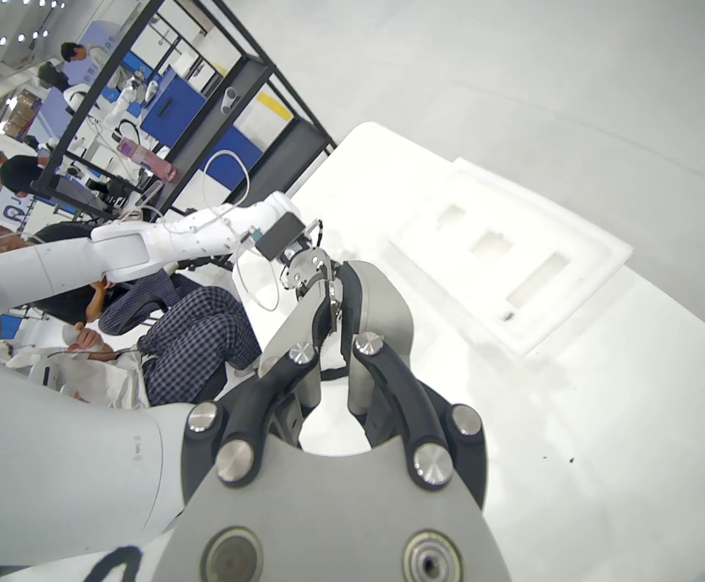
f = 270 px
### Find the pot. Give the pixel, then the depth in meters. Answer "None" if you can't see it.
None

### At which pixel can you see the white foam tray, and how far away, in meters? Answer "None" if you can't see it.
(513, 259), 0.390 m

